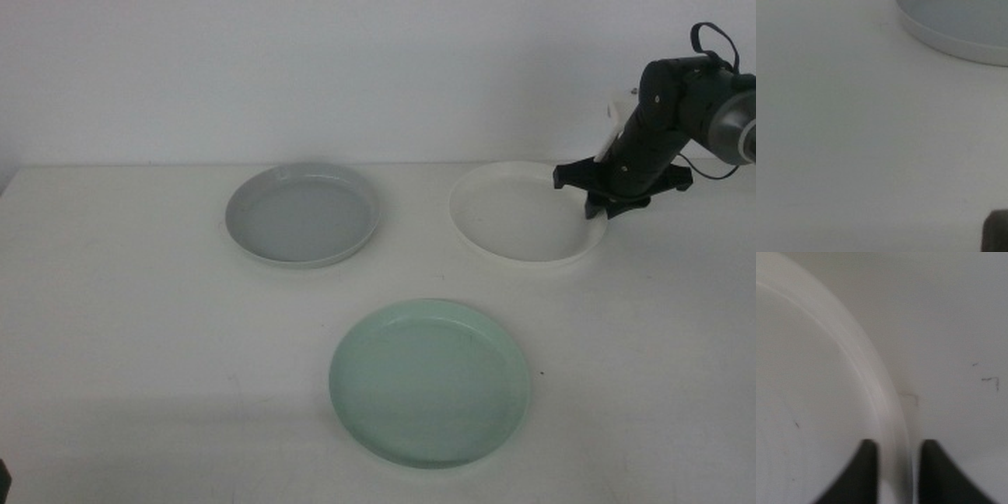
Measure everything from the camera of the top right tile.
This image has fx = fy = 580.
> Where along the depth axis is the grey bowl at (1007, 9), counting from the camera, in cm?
56.1 centimeters.
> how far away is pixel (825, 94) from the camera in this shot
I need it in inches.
16.8 inches.
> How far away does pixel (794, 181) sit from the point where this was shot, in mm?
347 millimeters.
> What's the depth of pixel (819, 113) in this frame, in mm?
408 millimeters.
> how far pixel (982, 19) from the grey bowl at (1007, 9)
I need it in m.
0.033 meters.
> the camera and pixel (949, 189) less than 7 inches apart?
No.
